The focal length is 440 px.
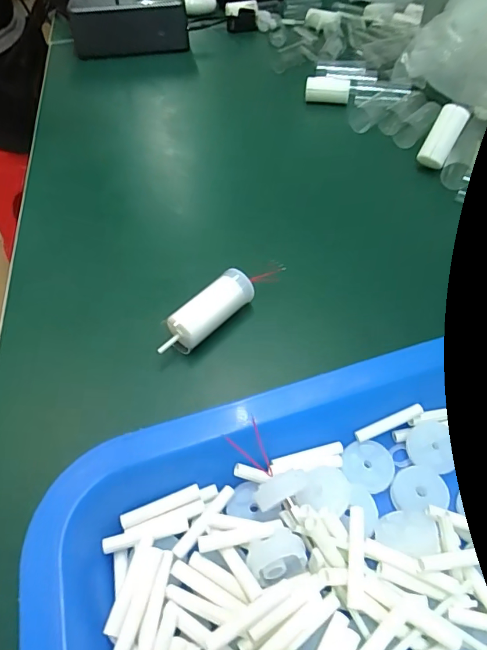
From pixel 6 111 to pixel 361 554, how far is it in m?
1.052

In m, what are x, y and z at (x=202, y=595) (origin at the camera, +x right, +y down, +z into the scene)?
(-0.014, 0.089, 0.144)

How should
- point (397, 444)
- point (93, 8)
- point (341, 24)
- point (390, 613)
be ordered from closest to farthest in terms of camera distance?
1. point (390, 613)
2. point (397, 444)
3. point (93, 8)
4. point (341, 24)

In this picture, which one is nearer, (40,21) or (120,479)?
(120,479)

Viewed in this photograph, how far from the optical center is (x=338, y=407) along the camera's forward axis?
17.6cm

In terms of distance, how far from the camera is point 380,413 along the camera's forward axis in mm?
183

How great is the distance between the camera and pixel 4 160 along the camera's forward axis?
1.044m

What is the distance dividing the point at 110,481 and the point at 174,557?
1.36 inches

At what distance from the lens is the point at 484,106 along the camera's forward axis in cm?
37.4

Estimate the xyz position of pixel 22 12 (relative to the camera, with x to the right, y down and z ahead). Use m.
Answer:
(-0.454, -0.643, 0.896)

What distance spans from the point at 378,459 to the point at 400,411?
2.3 cm

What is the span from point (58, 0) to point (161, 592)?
80.6 cm

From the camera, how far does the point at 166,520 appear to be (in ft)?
0.528

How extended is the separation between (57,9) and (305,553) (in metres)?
0.821

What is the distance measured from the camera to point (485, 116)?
14.72 inches

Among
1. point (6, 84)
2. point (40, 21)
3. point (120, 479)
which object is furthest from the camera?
point (6, 84)

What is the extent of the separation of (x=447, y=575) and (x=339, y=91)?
0.416 meters

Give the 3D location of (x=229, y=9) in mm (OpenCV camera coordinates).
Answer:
(-19, -445, 613)

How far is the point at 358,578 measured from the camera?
0.142 metres

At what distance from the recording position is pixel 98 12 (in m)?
0.492

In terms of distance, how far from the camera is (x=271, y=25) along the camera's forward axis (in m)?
0.574

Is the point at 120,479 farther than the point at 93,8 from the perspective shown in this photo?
No
